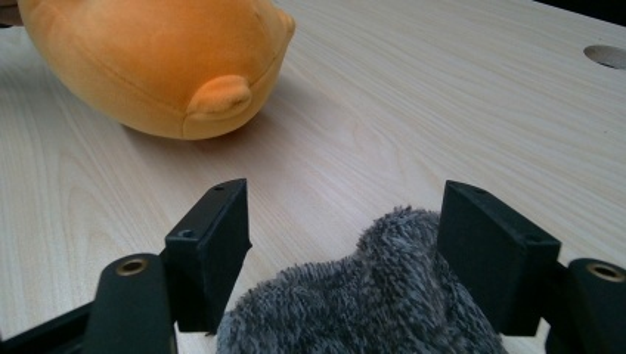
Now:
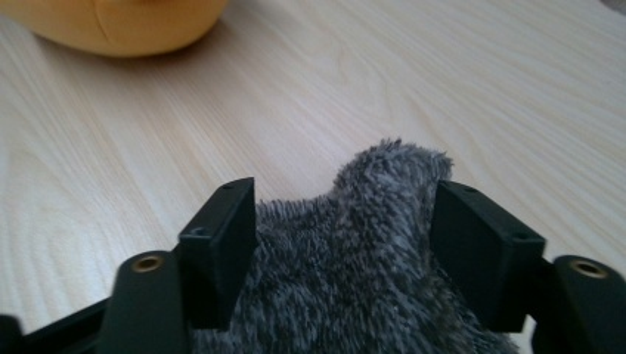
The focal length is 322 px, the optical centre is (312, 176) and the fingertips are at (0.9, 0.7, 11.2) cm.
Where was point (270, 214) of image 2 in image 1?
[304, 276]
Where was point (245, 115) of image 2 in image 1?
[276, 187]
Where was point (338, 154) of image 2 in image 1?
[359, 217]
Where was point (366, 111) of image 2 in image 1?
[381, 176]
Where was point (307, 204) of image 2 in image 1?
[335, 265]
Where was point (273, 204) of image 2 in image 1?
[306, 267]
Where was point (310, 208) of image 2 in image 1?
[338, 269]
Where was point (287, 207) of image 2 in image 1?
[318, 268]
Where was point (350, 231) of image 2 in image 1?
[373, 288]
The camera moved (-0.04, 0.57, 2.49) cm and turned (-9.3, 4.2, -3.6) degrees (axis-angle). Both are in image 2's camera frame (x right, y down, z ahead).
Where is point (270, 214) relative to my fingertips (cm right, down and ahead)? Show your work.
Same point in image 1: (304, 276)
Lens distortion: small
Corrected for the turn = (304, 276) rotated by (9.3, -4.2, 3.6) degrees = (276, 220)
Shift in x = 276 - 270 = 6 px, too small to triangulate
Estimated depth ≈ 9.9 cm
Right of the camera = (x - centre x) × depth / focal length = (270 - 312) × 9.9 / 322 = -1.3 cm
Down from the camera = (y - centre y) × depth / focal length = (214 - 176) × 9.9 / 322 = 1.2 cm
Offset = (right, down, depth) - fingertips = (-1.3, 1.2, 9.9) - (0.9, 0.7, 11.2) = (-2.2, 0.5, -1.3) cm
Between the fingers? maybe
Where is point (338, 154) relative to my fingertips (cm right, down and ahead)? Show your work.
Same point in image 1: (359, 217)
Lens distortion: small
Corrected for the turn = (359, 217) rotated by (9.3, -4.2, 3.6) degrees = (334, 166)
Shift in y = 166 - 154 = 12 px
Pixels from centre = 166 - 176 = -10 px
Depth = (focal length × move down - pixels from centre × move ahead) / shift = (322 × 0.57 - (-10) × 2.49) / 12 = (183.54 - (-24.9)) / 12 = 208.44 / 12 = 17.4 cm
Right of the camera = (x - centre x) × depth / focal length = (338 - 312) × 17.4 / 322 = 1.4 cm
Down from the camera = (y - centre y) × depth / focal length = (154 - 176) × 17.4 / 322 = -1.2 cm
Offset = (right, down, depth) - fingertips = (1.4, -1.2, 17.4) - (0.9, 0.7, 11.2) = (0.5, -1.9, 6.2) cm
Between the fingers? no
